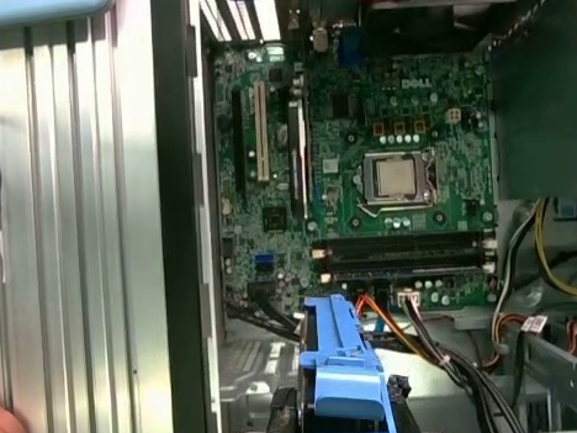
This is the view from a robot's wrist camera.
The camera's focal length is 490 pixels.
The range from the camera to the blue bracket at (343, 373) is 126mm.
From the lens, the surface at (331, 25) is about 403mm away.
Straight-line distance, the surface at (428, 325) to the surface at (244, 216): 193mm.
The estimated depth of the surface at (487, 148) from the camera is 428mm.
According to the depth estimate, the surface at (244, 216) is 437mm from the camera.
